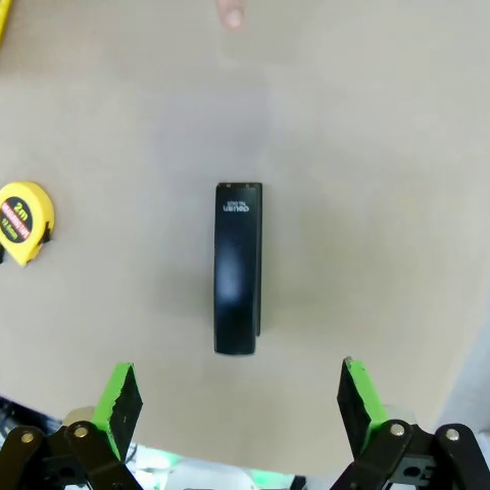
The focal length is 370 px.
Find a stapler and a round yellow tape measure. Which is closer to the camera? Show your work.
Stapler: at (239, 267), depth ≈ 23.8 cm
Round yellow tape measure: at (22, 221), depth ≈ 26.9 cm
Depths: 23.8 < 26.9
Answer: stapler
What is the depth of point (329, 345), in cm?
29.1
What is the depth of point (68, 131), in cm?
26.9
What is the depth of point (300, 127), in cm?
25.6
